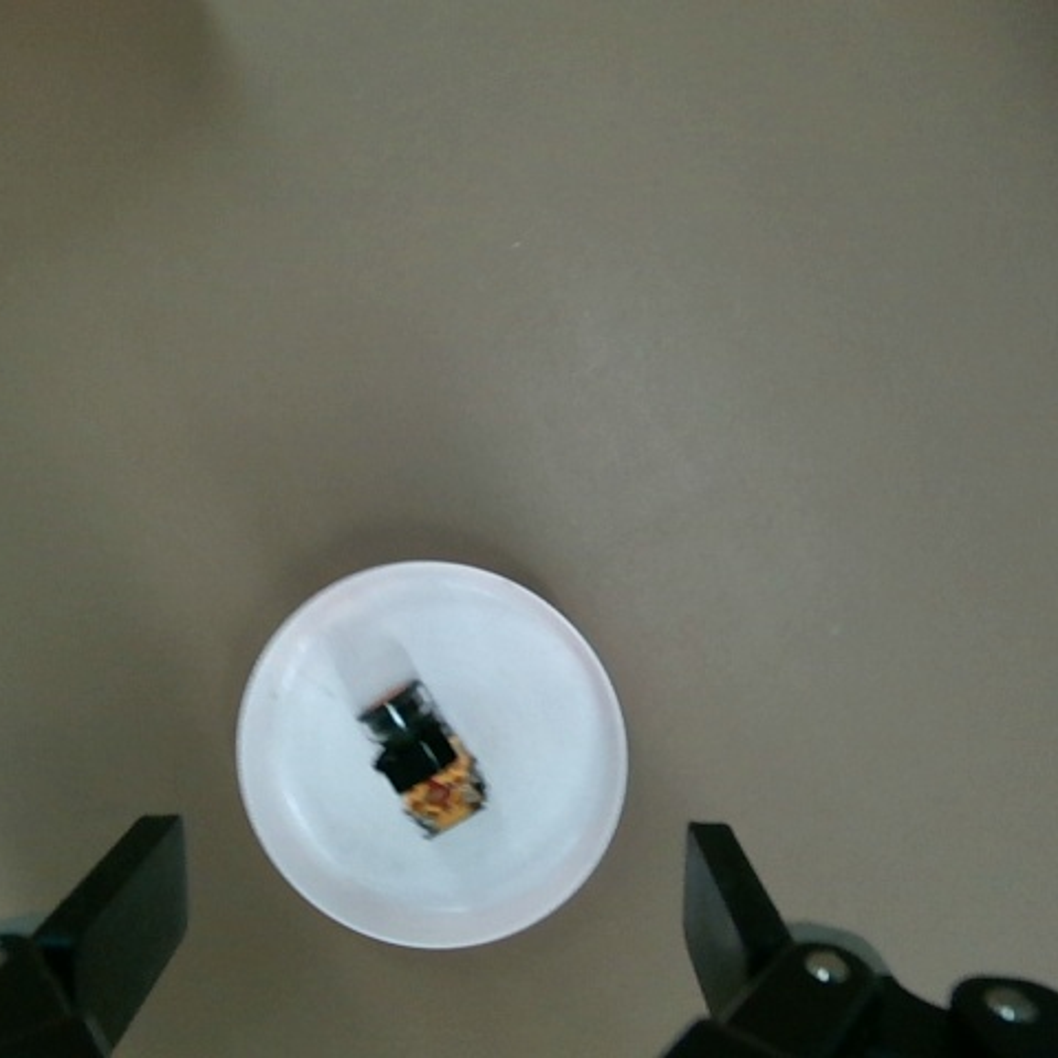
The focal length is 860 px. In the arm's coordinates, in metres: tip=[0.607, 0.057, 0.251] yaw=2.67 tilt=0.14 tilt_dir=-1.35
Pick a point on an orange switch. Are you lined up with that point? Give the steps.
Orange switch: at (424, 757)
Going straight down, the gripper lands at: (517, 652)
Gap right in the image ≈ -0.042 m
Gap up in the image ≈ -0.045 m
Image right, in the arm's axes = (cos(yaw), sin(yaw)) = (cos(2.67), sin(2.67)) = (-0.891, 0.454)
Image up, in the arm's axes = (-sin(yaw), cos(yaw)) = (-0.454, -0.891)
Move = gap right × image right + gap up × image up = -0.042 × (-0.891, 0.454) + (-0.045) × (-0.454, -0.891) = (0.058, 0.021) m
Target = tip + move = (0.607, 0.057) + (0.058, 0.021) = (0.665, 0.078) m
Distance to move = √(0.058² + 0.021²) = 0.062 m
Lined up (within 0.02 m)? 0.062 ≥ 0.02, so no
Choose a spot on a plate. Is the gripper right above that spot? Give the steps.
Plate: at (538, 662)
Going straight down, the gripper lands at: (517, 652)
Gap right in the image ≈ 0.010 m
Gap up in the image ≈ -0.005 m
Image right, in the arm's axes = (cos(yaw), sin(yaw)) = (cos(2.67), sin(2.67)) = (-0.891, 0.454)
Image up, in the arm's axes = (-sin(yaw), cos(yaw)) = (-0.454, -0.891)
Move = gap right × image right + gap up × image up = 0.010 × (-0.891, 0.454) + (-0.005) × (-0.454, -0.891) = (-0.007, 0.009) m
Target = tip + move = (0.607, 0.057) + (-0.007, 0.009) = (0.600, 0.066) m
Distance to move = √((-0.007)² + 0.009²) = 0.011 m
Lined up (within 0.02 m)? 0.011 < 0.02, so yes
